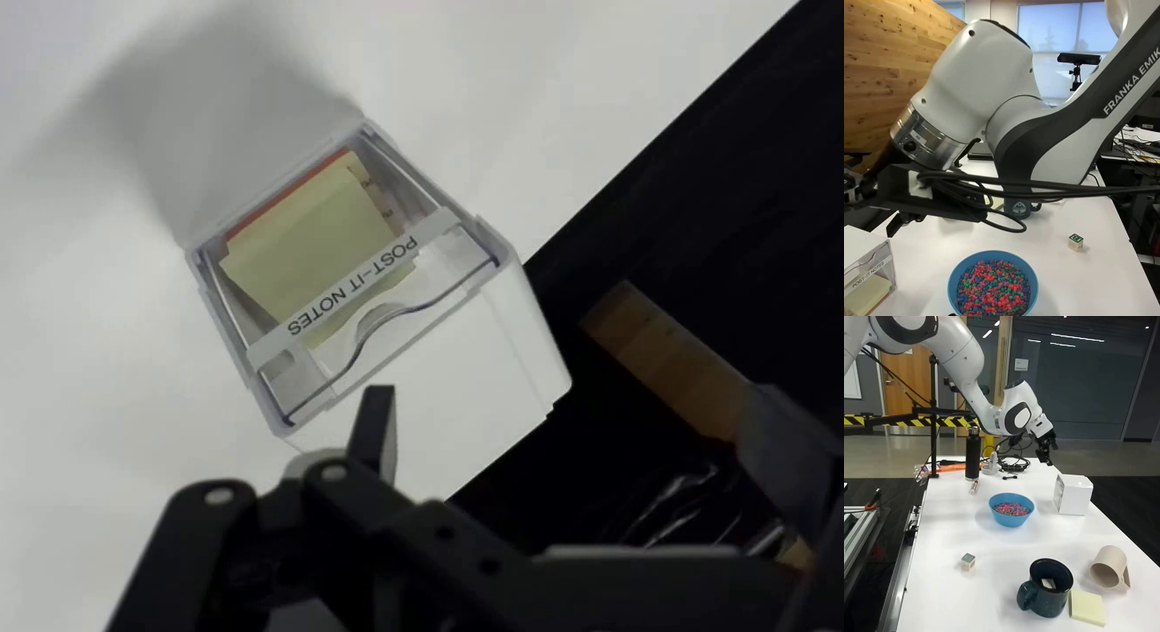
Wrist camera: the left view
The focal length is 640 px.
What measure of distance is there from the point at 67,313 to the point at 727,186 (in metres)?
1.741

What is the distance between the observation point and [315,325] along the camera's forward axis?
256 mm

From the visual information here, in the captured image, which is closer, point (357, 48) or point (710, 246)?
point (357, 48)

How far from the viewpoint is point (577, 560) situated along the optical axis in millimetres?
93

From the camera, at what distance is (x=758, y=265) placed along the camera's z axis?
207.9cm

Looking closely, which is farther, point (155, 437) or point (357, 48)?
point (155, 437)

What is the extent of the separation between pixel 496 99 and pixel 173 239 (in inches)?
7.45

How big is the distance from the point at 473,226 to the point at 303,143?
11.3 centimetres

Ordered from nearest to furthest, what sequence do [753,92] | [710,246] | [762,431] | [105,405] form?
1. [762,431]
2. [105,405]
3. [753,92]
4. [710,246]

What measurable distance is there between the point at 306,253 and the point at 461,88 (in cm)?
12.5

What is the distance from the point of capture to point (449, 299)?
245 mm

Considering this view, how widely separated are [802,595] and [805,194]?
2.199 metres

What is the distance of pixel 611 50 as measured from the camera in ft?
1.258

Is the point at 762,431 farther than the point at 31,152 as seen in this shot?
No

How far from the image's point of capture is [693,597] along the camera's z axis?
8.6 centimetres

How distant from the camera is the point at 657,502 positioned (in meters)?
1.434

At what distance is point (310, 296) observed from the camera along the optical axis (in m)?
0.324

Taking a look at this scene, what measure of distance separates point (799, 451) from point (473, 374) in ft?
0.507

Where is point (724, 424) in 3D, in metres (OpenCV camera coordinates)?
(0.766, 0.276, 1.599)

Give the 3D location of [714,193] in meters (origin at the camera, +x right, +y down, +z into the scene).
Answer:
(0.791, -0.331, 1.704)

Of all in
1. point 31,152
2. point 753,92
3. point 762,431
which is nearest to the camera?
point 762,431

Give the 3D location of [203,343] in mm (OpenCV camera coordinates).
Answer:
(-122, 16, 368)

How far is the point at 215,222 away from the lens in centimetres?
32.4
